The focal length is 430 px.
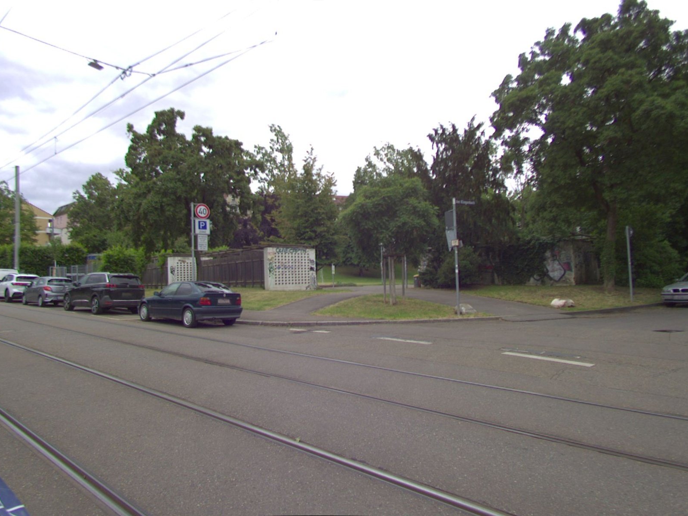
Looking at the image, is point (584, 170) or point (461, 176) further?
point (461, 176)

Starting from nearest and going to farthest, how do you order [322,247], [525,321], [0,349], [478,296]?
[0,349]
[525,321]
[478,296]
[322,247]

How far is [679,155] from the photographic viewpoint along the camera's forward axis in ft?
53.1

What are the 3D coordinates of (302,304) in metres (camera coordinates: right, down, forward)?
(-1.81, 1.93, 18.46)

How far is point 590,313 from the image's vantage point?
1548 cm

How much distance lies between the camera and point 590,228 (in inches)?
1257

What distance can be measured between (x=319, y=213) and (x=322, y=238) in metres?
2.17

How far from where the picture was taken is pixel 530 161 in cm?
2060

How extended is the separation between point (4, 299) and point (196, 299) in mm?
18879

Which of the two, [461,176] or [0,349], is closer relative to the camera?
[0,349]

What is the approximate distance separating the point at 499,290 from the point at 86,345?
63.0 ft

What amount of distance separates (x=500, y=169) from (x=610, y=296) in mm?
8979

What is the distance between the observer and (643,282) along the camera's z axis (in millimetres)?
21244

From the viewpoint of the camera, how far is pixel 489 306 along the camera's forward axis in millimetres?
16967

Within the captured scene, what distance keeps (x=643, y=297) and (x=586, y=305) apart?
388 centimetres

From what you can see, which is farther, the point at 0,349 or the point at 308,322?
the point at 308,322

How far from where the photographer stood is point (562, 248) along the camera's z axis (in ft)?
74.5

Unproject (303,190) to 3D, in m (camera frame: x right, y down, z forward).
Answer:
(-3.26, -5.26, 34.18)

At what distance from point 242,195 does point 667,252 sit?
2115cm

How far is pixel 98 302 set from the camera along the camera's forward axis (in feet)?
53.6

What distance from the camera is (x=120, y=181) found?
243ft

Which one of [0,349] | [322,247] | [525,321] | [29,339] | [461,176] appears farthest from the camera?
[322,247]

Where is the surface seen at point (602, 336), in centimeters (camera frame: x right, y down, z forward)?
(600, 179, 1034)
